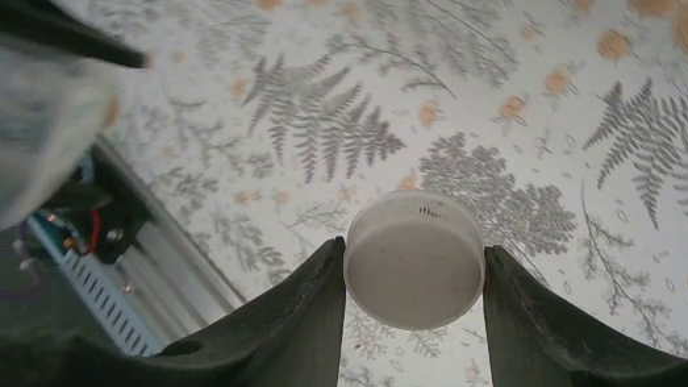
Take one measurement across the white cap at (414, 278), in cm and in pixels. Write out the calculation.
Physical size: about 4.0 cm
Opposite edges: (414, 190), (414, 329)
Size in pixels = 329 - 190 = 139 px
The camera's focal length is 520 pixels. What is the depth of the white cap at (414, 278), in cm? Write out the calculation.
Depth = focal length * physical size / size in pixels = 520 * 4.0 / 139 = 15.0 cm
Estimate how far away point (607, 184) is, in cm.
34.0
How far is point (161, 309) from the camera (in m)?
0.472
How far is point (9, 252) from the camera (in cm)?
55.4
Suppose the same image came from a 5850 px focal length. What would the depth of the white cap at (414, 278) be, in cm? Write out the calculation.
Depth = focal length * physical size / size in pixels = 5850 * 4.0 / 139 = 168.3 cm
